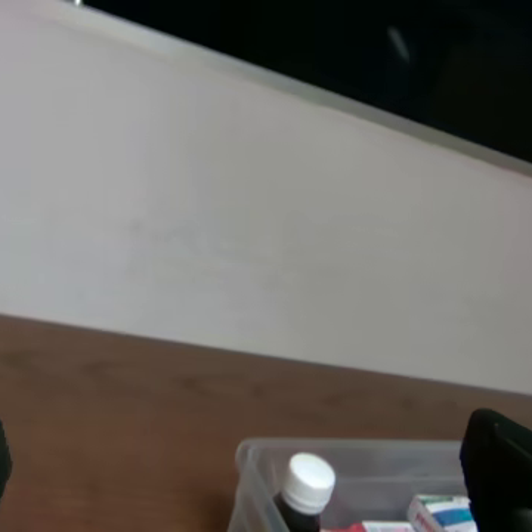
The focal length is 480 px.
Report fingertip-to-round white cap range. A rough figure will do. -> 9 inches.
Which way is the container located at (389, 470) from the gripper, left or right? -> Right.
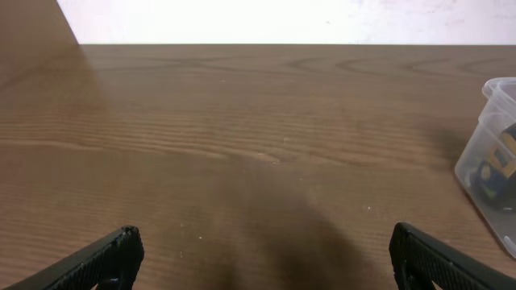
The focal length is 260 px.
Report fingertip-to-container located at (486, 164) range. A rough figure will do. -> 9 inches.
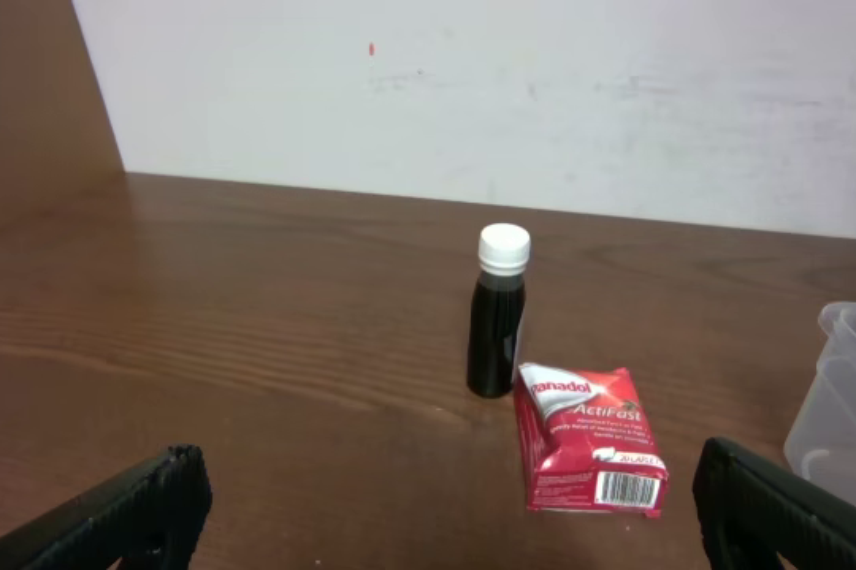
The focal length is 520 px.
Report fingertip-to-white cap range. A rough figure will do. -> 8 inches.
